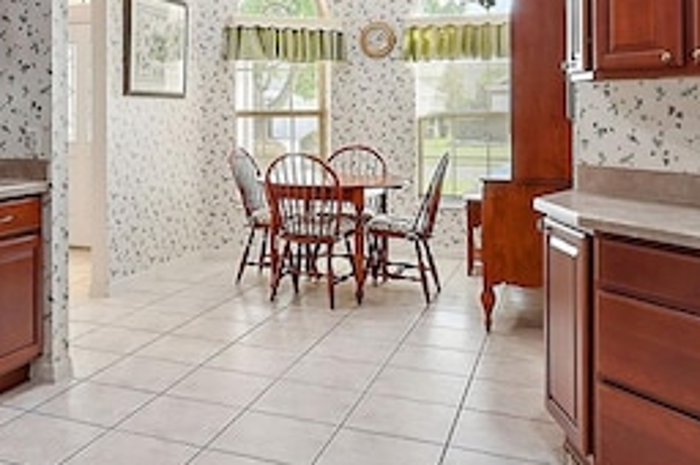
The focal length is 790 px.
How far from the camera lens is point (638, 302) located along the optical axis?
256 centimetres

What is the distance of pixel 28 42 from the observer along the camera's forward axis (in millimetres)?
3383

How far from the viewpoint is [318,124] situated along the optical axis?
23.6 feet

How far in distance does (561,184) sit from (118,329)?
8.48 feet

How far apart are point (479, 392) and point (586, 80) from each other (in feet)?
4.72

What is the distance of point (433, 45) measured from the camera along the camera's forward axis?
693 centimetres

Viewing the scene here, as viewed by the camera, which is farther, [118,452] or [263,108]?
[263,108]

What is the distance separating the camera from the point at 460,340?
14.8 feet

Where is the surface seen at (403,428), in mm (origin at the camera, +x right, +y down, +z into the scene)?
(170, 736, 3297)

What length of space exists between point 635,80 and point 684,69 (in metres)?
0.35

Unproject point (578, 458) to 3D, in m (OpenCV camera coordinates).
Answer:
(0.73, 0.74, 3.02)

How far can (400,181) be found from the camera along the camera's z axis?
18.0 feet

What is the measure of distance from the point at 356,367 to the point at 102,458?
1464mm

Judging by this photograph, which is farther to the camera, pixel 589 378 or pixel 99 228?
pixel 99 228

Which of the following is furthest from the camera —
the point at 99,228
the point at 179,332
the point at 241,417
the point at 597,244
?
the point at 99,228

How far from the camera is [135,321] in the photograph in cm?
457

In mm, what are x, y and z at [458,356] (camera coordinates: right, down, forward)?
(488, 588, 4222)

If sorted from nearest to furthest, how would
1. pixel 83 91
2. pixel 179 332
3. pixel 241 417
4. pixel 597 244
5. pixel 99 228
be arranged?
1. pixel 597 244
2. pixel 241 417
3. pixel 179 332
4. pixel 99 228
5. pixel 83 91

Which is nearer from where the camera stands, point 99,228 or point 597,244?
point 597,244

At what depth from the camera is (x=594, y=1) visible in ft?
9.65

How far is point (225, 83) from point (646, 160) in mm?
4197

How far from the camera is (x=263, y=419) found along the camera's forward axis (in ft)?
10.7

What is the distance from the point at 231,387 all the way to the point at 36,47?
177 cm
